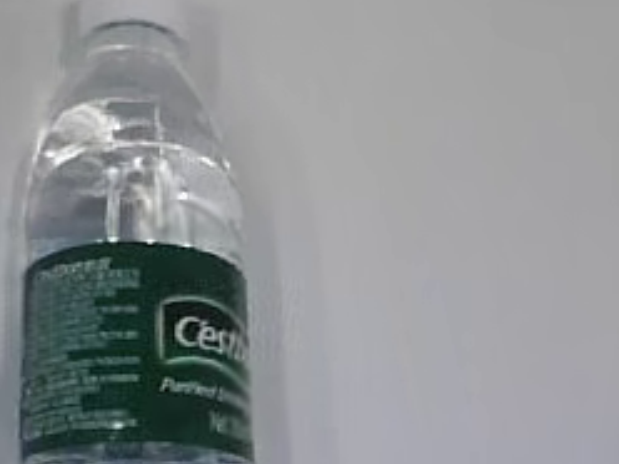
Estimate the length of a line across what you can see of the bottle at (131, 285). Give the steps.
Physical span ~ 5.7 cm
Edges: (24, 284), (244, 288)
Span in pixels = sqrt((244 - 24)**2 + (288 - 284)**2) = 220 px
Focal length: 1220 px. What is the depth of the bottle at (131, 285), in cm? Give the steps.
Distance = focal length * physical span / span in pixels = 1220 * 5.7 / 220 = 31.6 cm
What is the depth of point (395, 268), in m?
0.387
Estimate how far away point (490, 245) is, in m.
0.397
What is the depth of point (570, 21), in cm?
43.5
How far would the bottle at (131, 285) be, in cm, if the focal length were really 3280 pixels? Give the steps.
Distance = focal length * physical span / span in pixels = 3280 * 5.7 / 220 = 85.0 cm
